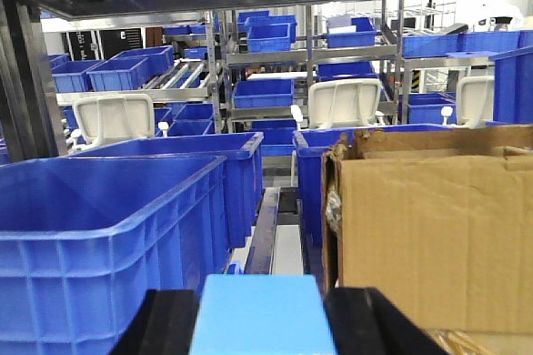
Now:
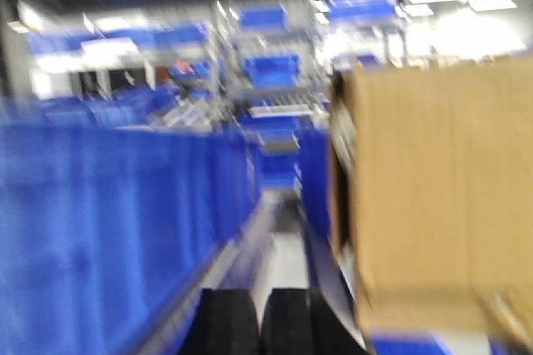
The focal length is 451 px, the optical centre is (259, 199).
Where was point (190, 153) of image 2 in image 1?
[209, 183]
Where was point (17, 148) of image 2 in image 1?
[121, 249]
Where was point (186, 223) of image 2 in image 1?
[206, 241]
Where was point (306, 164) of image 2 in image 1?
[302, 179]
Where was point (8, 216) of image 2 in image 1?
[115, 292]
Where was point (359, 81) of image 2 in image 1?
[347, 172]
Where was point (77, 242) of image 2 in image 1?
hidden
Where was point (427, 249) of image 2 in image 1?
[391, 292]
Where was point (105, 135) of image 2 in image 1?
[162, 210]
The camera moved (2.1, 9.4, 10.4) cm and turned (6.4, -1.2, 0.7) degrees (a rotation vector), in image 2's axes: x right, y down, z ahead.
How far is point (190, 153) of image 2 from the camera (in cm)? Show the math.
In image 1: (209, 183)
Lens distortion: small
With the camera's turn undone = (209, 183) rotated by (-6.4, 1.2, -0.7) degrees = (219, 234)
Shift in y = 234 - 153 = 81 px
Pixels from centre = 234 - 199 = 35 px
Depth = (focal length * move down - pixels from centre * move ahead) / shift = (451 * 9.4 - 35 * 10.4) / 81 = (4239.4 - 364) / 81 = 3875.4 / 81 = 47.8 cm
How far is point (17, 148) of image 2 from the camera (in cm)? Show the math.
In image 1: (121, 249)
Lens distortion: small
With the camera's turn undone = (121, 249) rotated by (-6.4, 1.2, -0.7) degrees = (130, 302)
Shift in y = 302 - 148 = 154 px
Pixels from centre = 302 - 199 = 103 px
Depth = (focal length * move down - pixels from centre * move ahead) / shift = (451 * 9.4 - 103 * 10.4) / 154 = (4239.4 - 1071.2) / 154 = 3168.2 / 154 = 20.6 cm
